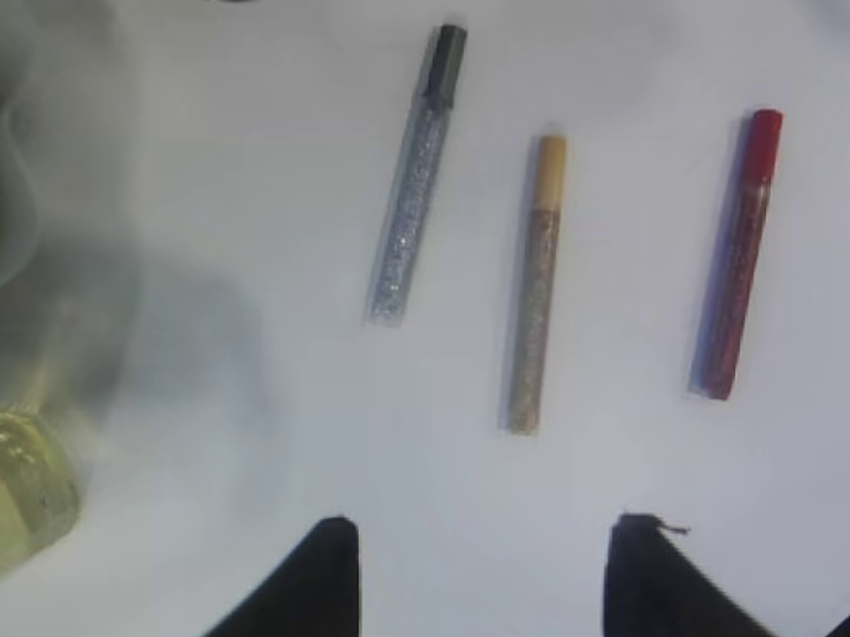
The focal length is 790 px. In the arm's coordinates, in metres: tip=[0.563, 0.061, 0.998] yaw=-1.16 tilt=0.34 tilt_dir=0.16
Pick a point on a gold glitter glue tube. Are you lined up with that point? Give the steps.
Gold glitter glue tube: pixel (542, 241)
Going straight down, the gripper lands at: (431, 412)
Gap right in the picture ≈ 0.048 m
Gap up in the picture ≈ 0.075 m
Picture right, in the arm's axes = (cos(yaw), sin(yaw)) = (cos(-1.16), sin(-1.16)) = (0.399, -0.917)
Picture up, in the arm's axes = (-sin(yaw), cos(yaw)) = (0.917, 0.399)
Move = gap right × picture right + gap up × picture up = 0.048 × (0.399, -0.917) + 0.075 × (0.917, 0.399) = (0.088, -0.014) m
Goal = tip + move = (0.563, 0.061) + (0.088, -0.014) = (0.651, 0.047) m
Distance to move = √(0.088² + (-0.014)²) = 0.089 m
Lined up (within 0.02 m)? 0.089 ≥ 0.02, so no
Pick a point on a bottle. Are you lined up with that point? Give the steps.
Bottle: pixel (13, 489)
Going straight down, the gripper lands at: (431, 412)
Gap right in the picture ≈ -0.151 m
Gap up in the picture ≈ -0.021 m
Picture right, in the arm's axes = (cos(yaw), sin(yaw)) = (cos(-1.16), sin(-1.16)) = (0.399, -0.917)
Picture up, in the arm's axes = (-sin(yaw), cos(yaw)) = (0.917, 0.399)
Move = gap right × picture right + gap up × picture up = -0.151 × (0.399, -0.917) + (-0.021) × (0.917, 0.399) = (-0.080, 0.130) m
Goal = tip + move = (0.563, 0.061) + (-0.080, 0.130) = (0.483, 0.191) m
Distance to move = √((-0.080)² + 0.130²) = 0.153 m
Lined up (within 0.02 m)? 0.153 ≥ 0.02, so no
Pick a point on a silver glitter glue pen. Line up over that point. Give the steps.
Silver glitter glue pen: pixel (430, 112)
Going straight down, the gripper lands at: (431, 412)
Gap right in the picture ≈ -0.001 m
Gap up in the picture ≈ 0.129 m
Picture right, in the arm's axes = (cos(yaw), sin(yaw)) = (cos(-1.16), sin(-1.16)) = (0.399, -0.917)
Picture up, in the arm's axes = (-sin(yaw), cos(yaw)) = (0.917, 0.399)
Move = gap right × picture right + gap up × picture up = -0.001 × (0.399, -0.917) + 0.129 × (0.917, 0.399) = (0.118, 0.052) m
Goal = tip + move = (0.563, 0.061) + (0.118, 0.052) = (0.681, 0.113) m
Distance to move = √(0.118² + 0.052²) = 0.129 m
Already lined up (within 0.02 m)? 0.129 ≥ 0.02, so no
